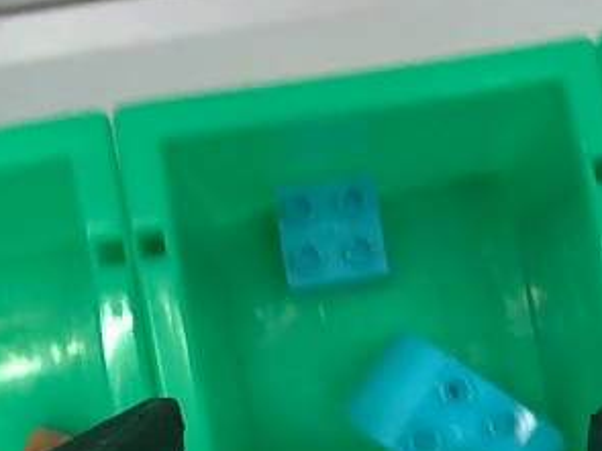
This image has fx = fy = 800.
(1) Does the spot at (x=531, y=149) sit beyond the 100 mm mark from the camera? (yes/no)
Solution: Yes.
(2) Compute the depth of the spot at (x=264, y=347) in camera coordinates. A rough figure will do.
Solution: 259 mm.
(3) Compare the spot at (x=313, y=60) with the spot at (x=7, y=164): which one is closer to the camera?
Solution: The spot at (x=7, y=164).
